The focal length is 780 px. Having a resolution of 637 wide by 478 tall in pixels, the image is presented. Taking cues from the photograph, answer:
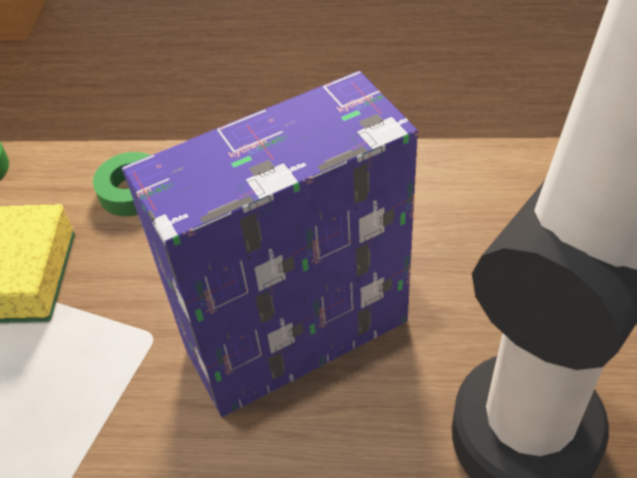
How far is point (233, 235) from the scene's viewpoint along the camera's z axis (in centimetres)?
42.9

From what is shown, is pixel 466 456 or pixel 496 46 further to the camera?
pixel 496 46

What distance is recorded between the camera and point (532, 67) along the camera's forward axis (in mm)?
2047

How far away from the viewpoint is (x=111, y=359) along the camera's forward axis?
0.591 m

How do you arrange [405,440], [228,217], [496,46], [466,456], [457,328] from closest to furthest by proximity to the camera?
[228,217] → [466,456] → [405,440] → [457,328] → [496,46]

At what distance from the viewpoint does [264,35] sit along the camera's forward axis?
2204 mm

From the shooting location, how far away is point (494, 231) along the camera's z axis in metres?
0.650

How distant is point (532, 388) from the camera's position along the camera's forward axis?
1.417ft

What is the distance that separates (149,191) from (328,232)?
109 mm

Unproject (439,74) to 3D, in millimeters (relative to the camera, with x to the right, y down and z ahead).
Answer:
(316, -431, 2050)

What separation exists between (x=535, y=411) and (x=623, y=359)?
0.503 feet

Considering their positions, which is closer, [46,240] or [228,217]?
[228,217]

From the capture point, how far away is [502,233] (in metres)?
0.370

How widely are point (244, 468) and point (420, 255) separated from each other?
0.731 feet

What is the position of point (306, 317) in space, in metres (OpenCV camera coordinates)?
(-0.008, 0.052, 0.521)

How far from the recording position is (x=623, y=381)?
1.821 feet

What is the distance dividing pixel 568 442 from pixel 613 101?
0.281m

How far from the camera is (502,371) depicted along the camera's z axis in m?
0.451

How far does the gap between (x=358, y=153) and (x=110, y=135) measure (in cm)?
163.7

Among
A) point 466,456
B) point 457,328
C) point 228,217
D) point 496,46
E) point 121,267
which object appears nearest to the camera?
point 228,217

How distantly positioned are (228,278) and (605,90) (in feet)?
0.797

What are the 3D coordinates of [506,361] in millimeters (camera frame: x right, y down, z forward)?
(106, 69, 441)

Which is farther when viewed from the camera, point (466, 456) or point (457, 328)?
point (457, 328)
